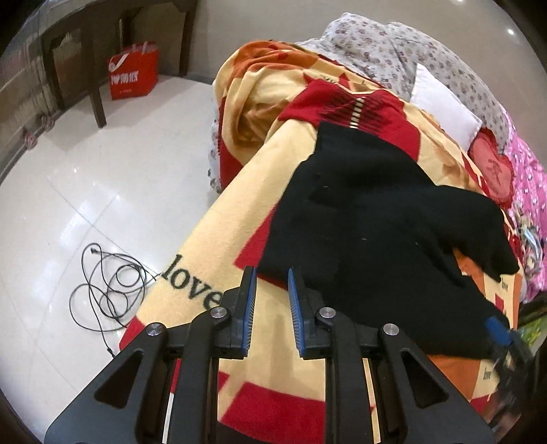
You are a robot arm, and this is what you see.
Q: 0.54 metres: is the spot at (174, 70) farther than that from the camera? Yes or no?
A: Yes
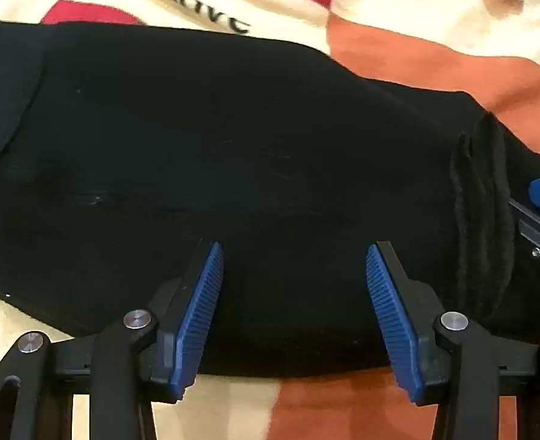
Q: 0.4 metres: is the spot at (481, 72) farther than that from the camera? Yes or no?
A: No
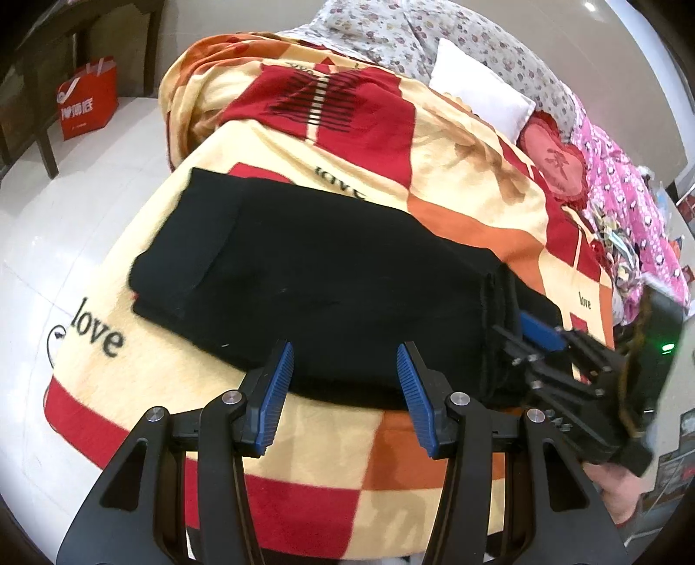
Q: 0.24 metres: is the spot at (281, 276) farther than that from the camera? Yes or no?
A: No
